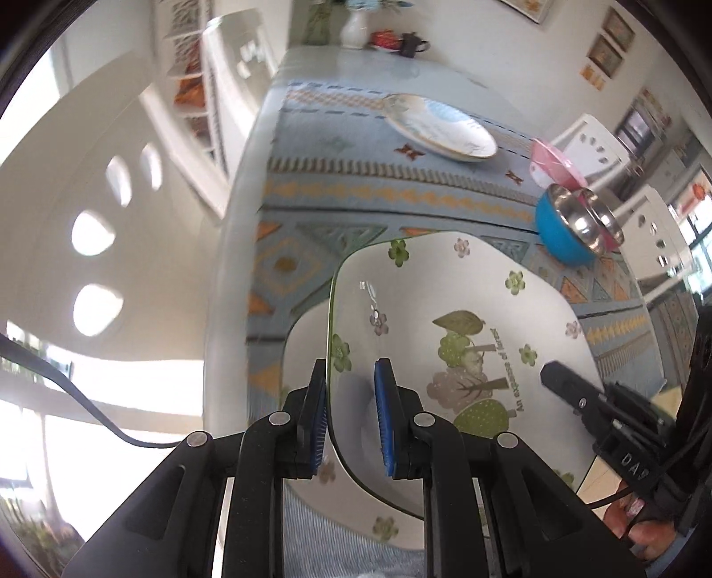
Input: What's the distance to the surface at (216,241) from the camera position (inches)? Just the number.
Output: 13.7
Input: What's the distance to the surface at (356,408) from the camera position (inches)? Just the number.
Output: 4.4
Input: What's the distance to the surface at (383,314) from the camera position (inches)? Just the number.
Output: 6.1
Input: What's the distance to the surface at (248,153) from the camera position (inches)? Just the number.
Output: 11.0
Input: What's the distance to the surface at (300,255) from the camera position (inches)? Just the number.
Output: 9.0
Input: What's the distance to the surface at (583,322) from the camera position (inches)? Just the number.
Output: 10.3
